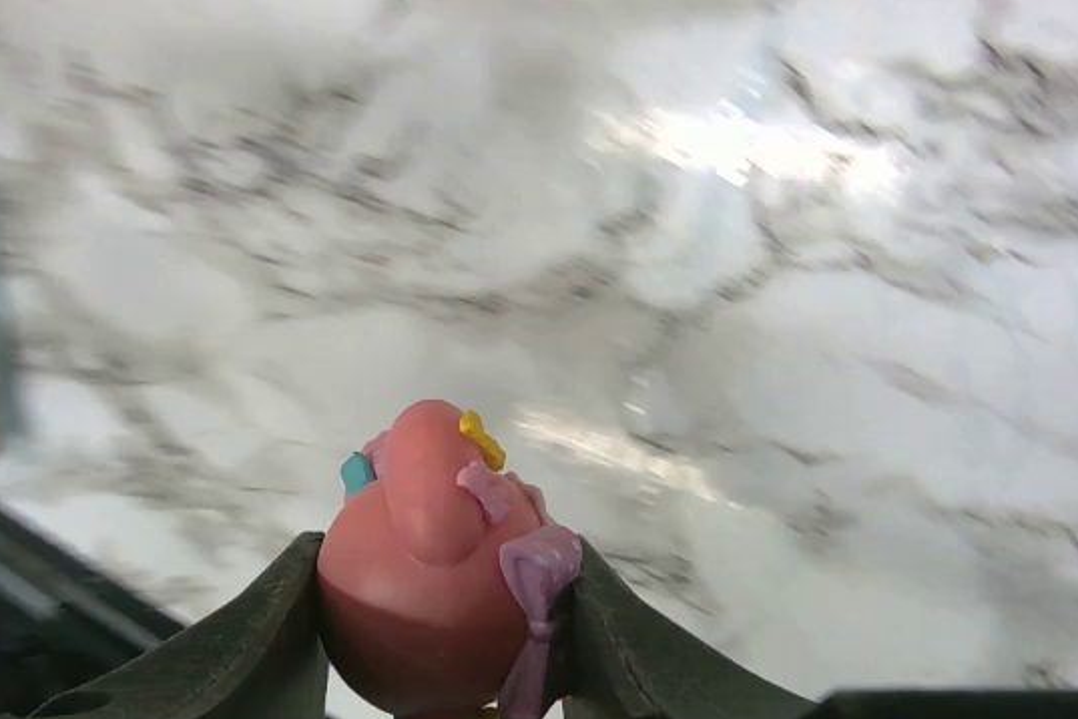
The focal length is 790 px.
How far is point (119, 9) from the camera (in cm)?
29.7
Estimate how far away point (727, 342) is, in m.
0.206
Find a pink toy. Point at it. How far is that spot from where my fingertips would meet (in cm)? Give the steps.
Where the fingertips would meet: at (448, 556), depth ≈ 14.9 cm
Pink toy: at (446, 563), depth ≈ 11.3 cm
Ahead = object depth - fingertip depth = 11.3 - 14.9 = -3.6 cm
Right of the fingertips ≈ 0.1 cm
Down from the fingertips ≈ -0.4 cm
Total distance = √(ahead² + right² + down²) = √((-3.6)² + 0.1² + (-0.4)²) = 3.6 cm
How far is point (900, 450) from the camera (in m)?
0.190
